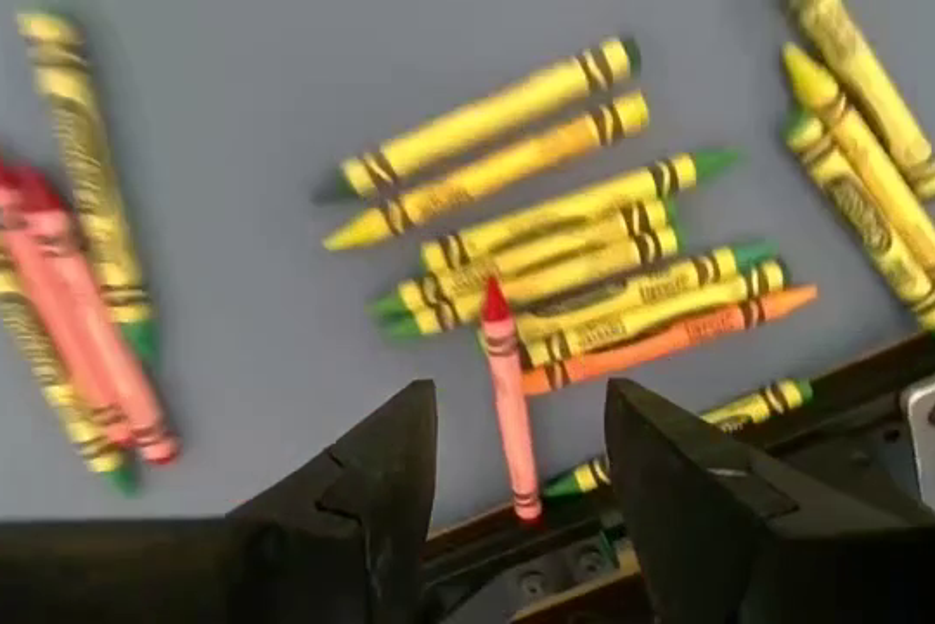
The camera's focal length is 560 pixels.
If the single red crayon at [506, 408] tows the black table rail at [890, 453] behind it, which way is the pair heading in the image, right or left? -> left
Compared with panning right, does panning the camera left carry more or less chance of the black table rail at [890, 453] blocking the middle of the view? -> less
